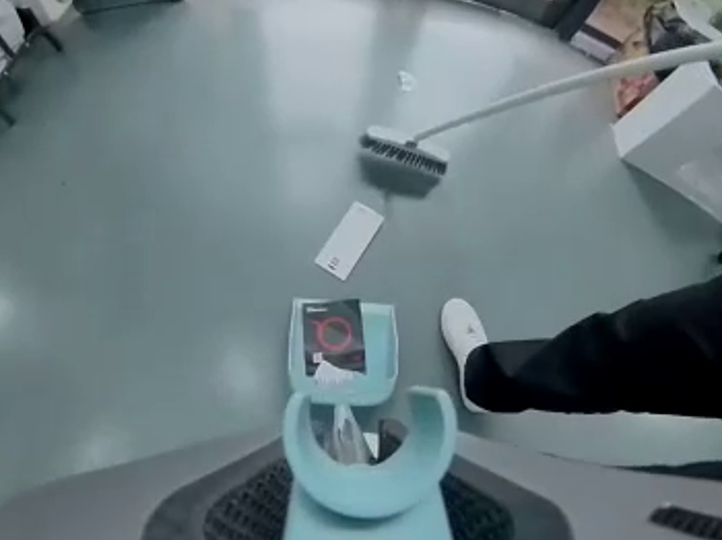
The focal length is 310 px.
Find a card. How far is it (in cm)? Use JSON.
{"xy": [353, 242], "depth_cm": 82.2}
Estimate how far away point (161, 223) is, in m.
0.77
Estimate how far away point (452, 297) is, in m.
0.82
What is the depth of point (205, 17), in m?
0.98
